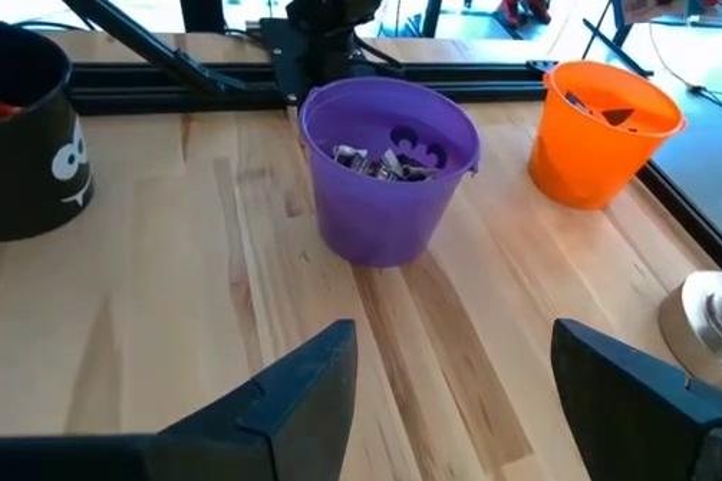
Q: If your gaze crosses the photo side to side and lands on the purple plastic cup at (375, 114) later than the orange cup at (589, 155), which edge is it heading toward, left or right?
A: Left
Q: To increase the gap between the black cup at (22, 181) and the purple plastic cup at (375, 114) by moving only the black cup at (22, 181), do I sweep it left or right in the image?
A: Left
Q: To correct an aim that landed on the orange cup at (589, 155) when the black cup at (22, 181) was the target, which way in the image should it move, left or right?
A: Left
